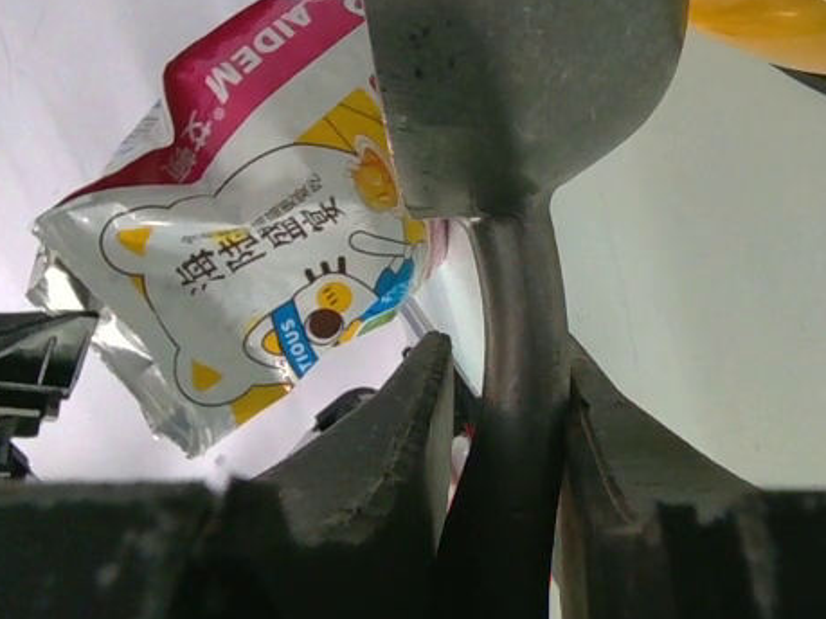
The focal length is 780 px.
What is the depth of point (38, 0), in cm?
82.1
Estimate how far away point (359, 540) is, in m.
0.061
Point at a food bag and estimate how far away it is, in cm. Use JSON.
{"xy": [243, 249], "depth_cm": 48.0}
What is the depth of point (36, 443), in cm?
99.9
